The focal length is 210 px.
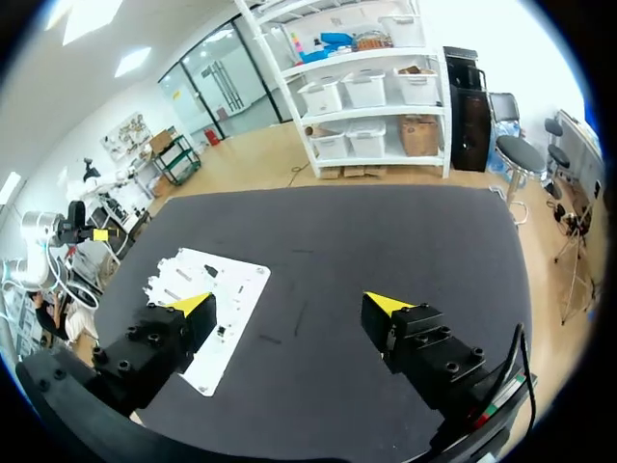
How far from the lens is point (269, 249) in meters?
0.395

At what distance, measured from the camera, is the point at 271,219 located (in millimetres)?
454

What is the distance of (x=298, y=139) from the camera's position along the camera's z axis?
229.7 cm

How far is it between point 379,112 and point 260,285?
4.111 feet

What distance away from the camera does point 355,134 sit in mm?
1279

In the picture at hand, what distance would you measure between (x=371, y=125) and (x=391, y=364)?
4.930 feet

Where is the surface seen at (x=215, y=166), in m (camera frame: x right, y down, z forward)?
(-1.196, -0.866, 2.734)

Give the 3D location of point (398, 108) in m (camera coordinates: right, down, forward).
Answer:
(0.629, -0.728, 1.003)

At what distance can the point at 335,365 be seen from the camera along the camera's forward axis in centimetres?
21.7

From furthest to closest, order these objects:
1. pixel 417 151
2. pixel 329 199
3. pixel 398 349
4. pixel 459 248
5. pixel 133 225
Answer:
1. pixel 133 225
2. pixel 417 151
3. pixel 329 199
4. pixel 459 248
5. pixel 398 349

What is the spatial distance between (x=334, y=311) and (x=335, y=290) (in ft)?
0.107

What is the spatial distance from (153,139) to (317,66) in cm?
282.7

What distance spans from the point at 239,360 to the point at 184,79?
13.711 feet

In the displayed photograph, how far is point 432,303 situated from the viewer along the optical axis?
0.722 feet

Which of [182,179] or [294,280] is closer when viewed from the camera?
[294,280]

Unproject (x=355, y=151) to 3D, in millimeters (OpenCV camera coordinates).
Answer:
(426, -543, 1397)

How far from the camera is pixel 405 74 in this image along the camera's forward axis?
2.670 ft

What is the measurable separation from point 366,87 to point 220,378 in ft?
4.709

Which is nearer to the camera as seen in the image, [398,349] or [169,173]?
[398,349]

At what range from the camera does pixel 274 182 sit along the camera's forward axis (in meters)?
1.833

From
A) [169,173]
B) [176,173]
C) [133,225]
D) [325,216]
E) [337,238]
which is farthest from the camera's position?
[176,173]

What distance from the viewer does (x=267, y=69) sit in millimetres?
2337

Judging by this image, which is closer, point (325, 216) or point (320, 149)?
point (325, 216)
